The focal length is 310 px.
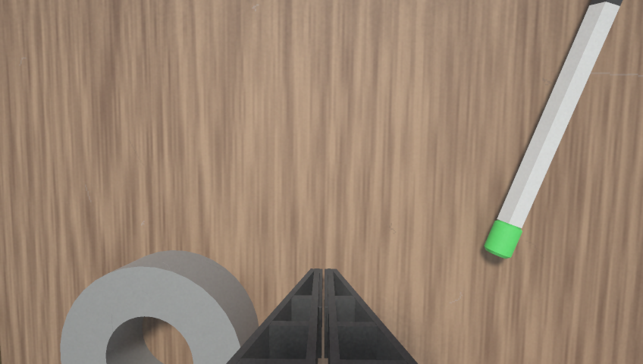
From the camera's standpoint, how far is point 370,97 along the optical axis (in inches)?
4.43

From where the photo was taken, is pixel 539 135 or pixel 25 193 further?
pixel 25 193

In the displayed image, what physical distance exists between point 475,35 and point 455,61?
10 mm

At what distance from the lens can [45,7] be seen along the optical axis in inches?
4.80

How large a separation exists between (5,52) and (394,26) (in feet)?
0.502

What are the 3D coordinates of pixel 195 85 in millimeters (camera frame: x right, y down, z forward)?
(-48, -37, 118)

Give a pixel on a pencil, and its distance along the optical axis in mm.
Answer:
[551,126], 100 mm

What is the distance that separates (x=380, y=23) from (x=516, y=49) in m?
0.047

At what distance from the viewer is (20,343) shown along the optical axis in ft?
0.440

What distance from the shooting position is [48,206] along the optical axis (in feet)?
0.420

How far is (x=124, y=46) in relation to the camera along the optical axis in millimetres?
120

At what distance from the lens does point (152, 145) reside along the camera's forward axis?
122 mm

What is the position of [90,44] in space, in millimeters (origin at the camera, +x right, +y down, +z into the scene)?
(-90, -53, 121)

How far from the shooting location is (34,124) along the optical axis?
0.413 feet

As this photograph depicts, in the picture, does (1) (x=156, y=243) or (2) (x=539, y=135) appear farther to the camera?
(1) (x=156, y=243)

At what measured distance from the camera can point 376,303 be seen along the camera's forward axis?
11.8 centimetres

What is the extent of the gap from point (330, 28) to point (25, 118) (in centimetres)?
12.7
